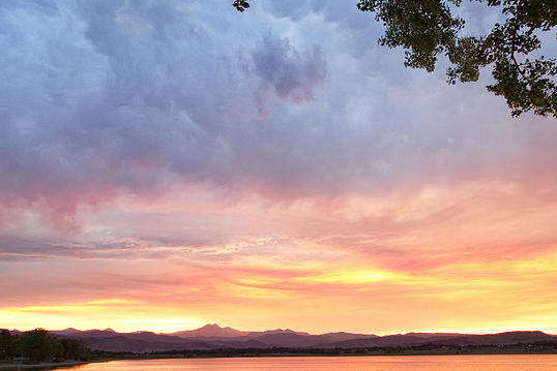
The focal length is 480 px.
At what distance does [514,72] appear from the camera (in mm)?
9204

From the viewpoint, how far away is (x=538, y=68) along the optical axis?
29.2 feet

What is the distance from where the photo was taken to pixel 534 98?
8911 mm

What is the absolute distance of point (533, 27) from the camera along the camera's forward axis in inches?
320

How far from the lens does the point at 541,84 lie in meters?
8.84

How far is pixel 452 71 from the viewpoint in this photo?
35.7ft
